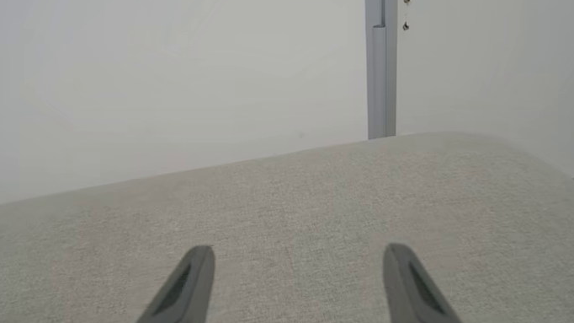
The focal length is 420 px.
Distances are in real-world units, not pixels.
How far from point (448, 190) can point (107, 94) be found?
18.32 inches

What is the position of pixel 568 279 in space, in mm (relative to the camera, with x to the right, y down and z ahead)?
(184, 77, 266)

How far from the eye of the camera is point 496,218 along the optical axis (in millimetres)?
332

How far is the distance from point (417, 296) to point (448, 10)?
2.377ft

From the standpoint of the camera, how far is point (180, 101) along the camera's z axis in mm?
615

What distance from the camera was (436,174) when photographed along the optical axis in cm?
40.8

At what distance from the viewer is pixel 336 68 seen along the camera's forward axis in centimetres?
64.4

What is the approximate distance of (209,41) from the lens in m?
0.594

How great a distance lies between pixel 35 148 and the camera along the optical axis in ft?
1.959

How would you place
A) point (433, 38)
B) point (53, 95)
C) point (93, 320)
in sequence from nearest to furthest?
point (93, 320)
point (53, 95)
point (433, 38)

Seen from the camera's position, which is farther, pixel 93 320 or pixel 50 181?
pixel 50 181

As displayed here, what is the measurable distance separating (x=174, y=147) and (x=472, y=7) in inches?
21.37

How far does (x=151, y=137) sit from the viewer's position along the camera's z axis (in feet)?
2.049

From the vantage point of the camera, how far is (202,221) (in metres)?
0.361

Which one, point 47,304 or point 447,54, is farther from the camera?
point 447,54

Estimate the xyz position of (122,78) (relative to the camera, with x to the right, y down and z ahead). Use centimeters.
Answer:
(-22.7, -11.4, 58.7)

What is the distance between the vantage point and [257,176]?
434 millimetres

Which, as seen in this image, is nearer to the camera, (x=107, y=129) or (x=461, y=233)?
(x=461, y=233)

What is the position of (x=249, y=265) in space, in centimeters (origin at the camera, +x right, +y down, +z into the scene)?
(-2.7, 7.6, 30.1)

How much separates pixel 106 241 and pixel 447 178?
12.30 inches

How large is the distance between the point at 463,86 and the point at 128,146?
585 millimetres

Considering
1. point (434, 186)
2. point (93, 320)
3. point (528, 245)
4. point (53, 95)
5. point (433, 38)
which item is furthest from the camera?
point (433, 38)

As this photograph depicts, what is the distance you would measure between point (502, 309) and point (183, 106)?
495 mm
